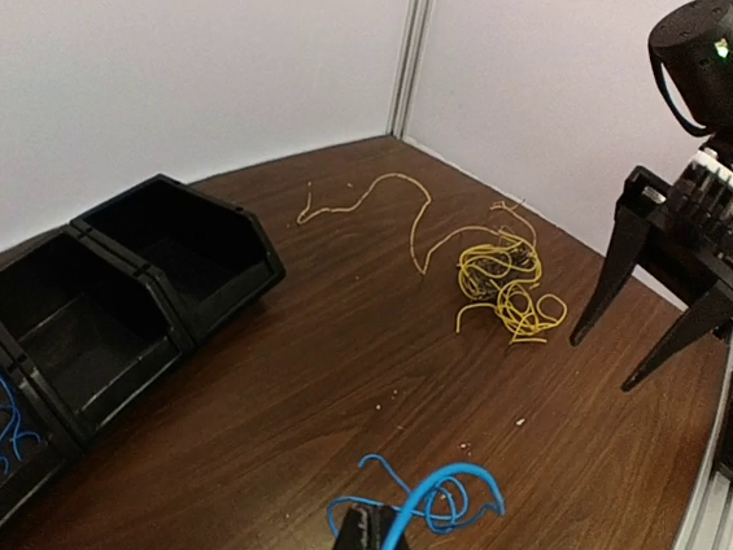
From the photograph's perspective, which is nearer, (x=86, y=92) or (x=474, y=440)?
(x=474, y=440)

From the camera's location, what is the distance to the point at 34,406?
0.216 meters

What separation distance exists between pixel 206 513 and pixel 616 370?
1.350ft

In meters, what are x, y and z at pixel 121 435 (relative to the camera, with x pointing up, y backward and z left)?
(-0.119, -0.280, 0.186)

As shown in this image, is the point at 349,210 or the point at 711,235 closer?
the point at 711,235

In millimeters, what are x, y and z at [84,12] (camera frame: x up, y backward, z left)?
(311, -374, 325)

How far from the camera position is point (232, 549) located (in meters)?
0.233

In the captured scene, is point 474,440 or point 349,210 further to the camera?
point 349,210

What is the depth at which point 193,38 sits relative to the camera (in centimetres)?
49.5

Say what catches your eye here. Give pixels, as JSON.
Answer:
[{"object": "blue cable", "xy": [431, 496]}]

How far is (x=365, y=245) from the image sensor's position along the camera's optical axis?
0.516 meters

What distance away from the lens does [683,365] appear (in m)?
0.428

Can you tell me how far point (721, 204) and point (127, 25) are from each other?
0.586 metres

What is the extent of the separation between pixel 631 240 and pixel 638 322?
35.5 cm

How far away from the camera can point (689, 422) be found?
359mm

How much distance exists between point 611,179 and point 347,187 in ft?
1.325

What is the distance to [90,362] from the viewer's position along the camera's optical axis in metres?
0.324

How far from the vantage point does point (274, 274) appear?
398mm
